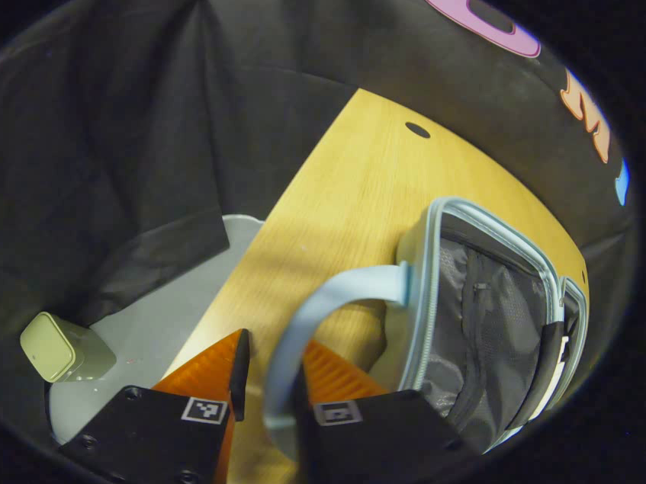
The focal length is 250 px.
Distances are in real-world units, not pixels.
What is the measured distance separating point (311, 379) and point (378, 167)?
265mm

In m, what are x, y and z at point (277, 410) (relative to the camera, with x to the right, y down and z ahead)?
(-0.017, 0.095, 0.092)

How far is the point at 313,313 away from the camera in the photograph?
0.417 ft

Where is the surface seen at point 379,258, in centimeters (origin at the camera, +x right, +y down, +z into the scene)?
(4.9, 1.5, 20.4)

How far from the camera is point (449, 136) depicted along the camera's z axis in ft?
1.475

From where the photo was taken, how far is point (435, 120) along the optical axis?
468mm

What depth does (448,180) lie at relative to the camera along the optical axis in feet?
1.075

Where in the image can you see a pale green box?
[62, 347]

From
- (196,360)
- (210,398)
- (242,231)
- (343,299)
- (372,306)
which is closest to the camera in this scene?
(210,398)

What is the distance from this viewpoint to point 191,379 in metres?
0.075

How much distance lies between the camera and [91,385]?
346 mm

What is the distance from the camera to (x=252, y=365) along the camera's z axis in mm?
128

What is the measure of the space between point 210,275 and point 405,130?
0.683 m

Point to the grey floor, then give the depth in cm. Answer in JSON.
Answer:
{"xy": [149, 335], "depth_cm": 53.1}

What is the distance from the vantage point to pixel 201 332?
0.128 m

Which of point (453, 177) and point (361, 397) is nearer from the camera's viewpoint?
point (361, 397)

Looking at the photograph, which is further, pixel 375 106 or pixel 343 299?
pixel 375 106

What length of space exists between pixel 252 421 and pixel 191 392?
0.233 feet

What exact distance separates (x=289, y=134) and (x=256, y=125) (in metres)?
0.090
